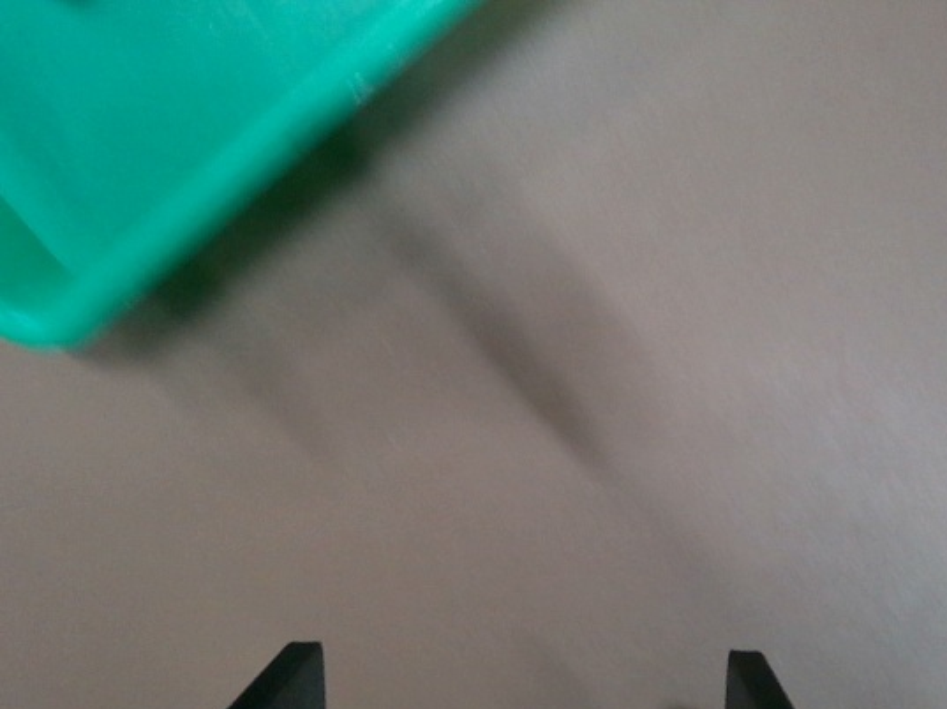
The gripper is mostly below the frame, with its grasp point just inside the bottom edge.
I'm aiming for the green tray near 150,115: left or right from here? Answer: left
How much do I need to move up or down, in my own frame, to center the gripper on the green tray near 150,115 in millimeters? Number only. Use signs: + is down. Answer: -157
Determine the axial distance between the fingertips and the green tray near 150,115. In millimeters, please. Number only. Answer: 65
